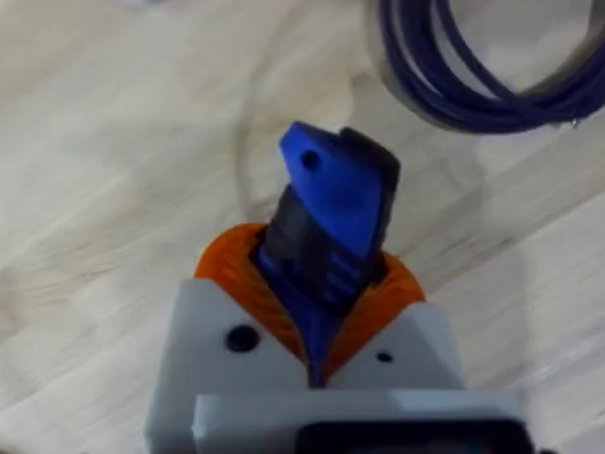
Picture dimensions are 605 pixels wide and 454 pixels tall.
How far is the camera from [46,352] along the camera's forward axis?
1.178 ft

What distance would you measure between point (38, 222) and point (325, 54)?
23.6 centimetres

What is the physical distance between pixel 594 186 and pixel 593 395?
0.149m

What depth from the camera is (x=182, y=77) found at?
304 mm

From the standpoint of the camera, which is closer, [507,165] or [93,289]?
[507,165]

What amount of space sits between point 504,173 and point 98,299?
300 millimetres

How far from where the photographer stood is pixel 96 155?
0.322 metres

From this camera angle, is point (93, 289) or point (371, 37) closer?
point (371, 37)

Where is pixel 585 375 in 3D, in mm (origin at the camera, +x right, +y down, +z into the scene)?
(198, 104, 320)

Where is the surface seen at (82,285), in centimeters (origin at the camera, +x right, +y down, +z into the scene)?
(-16.2, 4.3, 34.4)

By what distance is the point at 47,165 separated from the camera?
327 millimetres

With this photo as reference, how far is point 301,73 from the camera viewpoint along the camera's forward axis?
0.295 metres

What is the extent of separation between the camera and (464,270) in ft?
1.029

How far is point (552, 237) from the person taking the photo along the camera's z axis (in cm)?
30.3

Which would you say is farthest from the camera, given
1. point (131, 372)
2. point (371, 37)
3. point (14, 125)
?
point (131, 372)

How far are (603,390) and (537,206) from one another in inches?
5.58

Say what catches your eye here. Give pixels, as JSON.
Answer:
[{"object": "blue handle", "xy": [329, 201]}]

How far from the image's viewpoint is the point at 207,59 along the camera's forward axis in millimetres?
299
